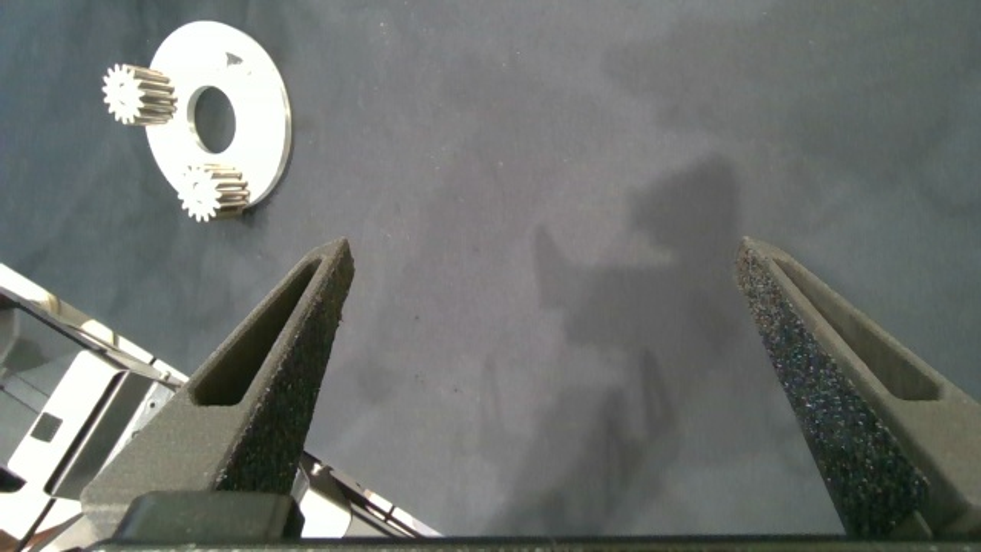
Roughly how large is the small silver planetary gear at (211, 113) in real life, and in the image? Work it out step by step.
True size ≈ 14.5 cm
Opposite edges: (160, 46), (271, 191)
Size in the image = √((271 - 160)² + (191 - 46)²) = 183 px
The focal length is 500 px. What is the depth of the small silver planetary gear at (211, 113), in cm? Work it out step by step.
Distance from the camera = focal length × true size / size in the image = 500 × 14.5 / 183 = 39.6 cm
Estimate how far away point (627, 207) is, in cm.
29.6
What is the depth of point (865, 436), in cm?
7.9
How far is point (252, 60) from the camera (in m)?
0.353
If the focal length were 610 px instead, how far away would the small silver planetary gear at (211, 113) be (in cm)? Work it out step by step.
Distance from the camera = focal length × true size / size in the image = 610 × 14.5 / 183 = 48.3 cm
